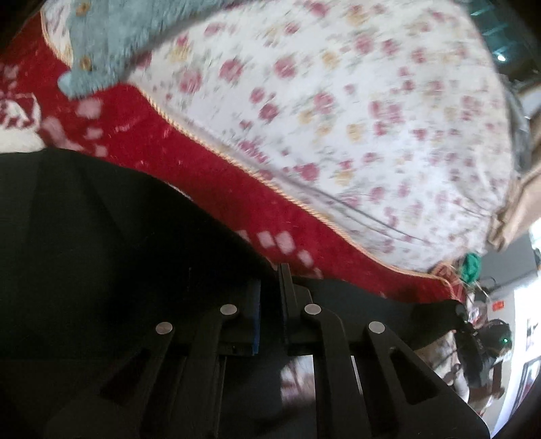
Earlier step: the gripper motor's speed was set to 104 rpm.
### Can you estimate how far the point at <280, 217> is from the spot at pixel <210, 176>?
0.10 metres

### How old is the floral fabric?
I can't tell the fabric's age from the photo.

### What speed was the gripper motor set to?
The gripper motor was set to 104 rpm.

### Depth comparison between the spot at pixel <210, 176> and the point at <360, 242>: which is farther?
The point at <360, 242>

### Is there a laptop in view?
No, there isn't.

### Give me the depth of the point at <206, 80>.
0.19 metres

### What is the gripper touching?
It appears to be touching a piece of black fabric.

